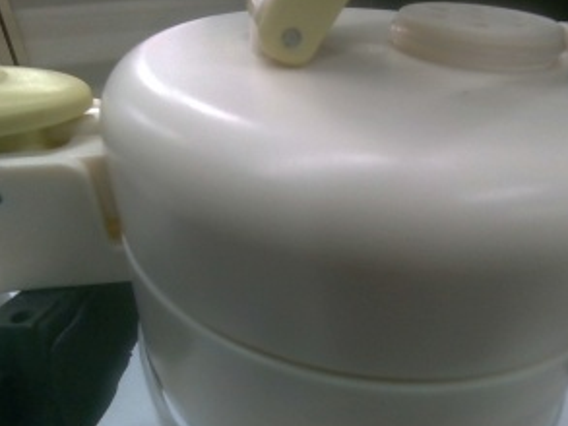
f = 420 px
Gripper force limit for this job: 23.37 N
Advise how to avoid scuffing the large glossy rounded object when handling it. Use a gentle, padded grip
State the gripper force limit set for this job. 23.37 N
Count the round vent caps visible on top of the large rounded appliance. One
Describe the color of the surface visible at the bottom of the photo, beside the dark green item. White or pale
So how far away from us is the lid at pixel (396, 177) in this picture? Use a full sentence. From the viewpoint of this photo, the lid at pixel (396, 177) is 3.5 cm away.
